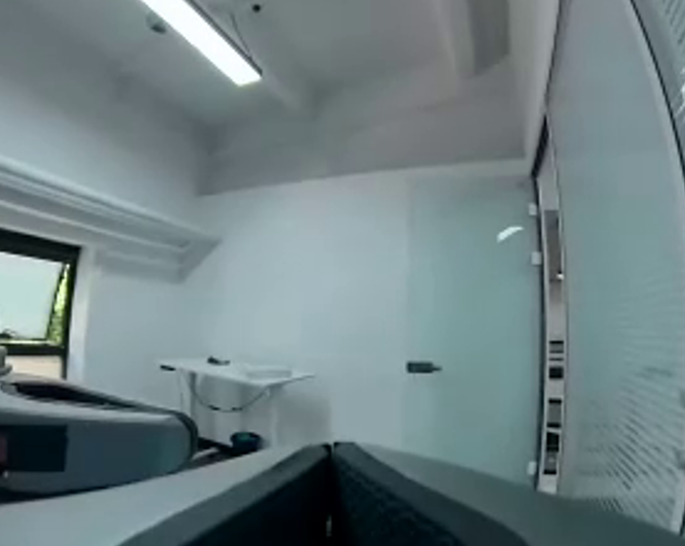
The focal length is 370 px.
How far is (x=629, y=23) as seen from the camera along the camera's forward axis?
22.77 inches

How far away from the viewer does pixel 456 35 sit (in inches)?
92.36

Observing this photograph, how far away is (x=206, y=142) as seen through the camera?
3.722 meters

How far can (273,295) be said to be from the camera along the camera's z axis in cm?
314.1

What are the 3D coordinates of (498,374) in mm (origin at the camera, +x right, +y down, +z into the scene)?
(1025, 671, 2328)

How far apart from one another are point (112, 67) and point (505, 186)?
10.948 ft

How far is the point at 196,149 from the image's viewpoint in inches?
142.00

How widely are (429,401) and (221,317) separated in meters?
1.968

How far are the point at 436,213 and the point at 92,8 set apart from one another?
2.945m

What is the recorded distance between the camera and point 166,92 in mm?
3104

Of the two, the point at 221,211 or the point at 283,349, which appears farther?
the point at 221,211

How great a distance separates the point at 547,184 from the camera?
234.0 centimetres

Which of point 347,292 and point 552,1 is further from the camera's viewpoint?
point 347,292

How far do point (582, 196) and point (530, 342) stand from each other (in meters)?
1.397

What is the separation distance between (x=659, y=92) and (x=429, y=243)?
2.107 m

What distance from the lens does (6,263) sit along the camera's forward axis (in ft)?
7.645

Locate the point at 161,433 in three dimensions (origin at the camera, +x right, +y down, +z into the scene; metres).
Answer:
(-0.073, 0.066, 0.137)

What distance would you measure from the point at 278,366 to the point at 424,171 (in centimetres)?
196.4

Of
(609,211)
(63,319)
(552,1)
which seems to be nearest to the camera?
(609,211)

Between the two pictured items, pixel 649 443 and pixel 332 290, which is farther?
pixel 332 290

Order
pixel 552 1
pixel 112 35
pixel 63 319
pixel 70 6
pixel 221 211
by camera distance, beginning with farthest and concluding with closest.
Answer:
1. pixel 221 211
2. pixel 63 319
3. pixel 112 35
4. pixel 70 6
5. pixel 552 1

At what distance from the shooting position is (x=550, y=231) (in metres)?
2.364

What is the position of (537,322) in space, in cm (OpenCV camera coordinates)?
(127.8, 32.8, 228.9)
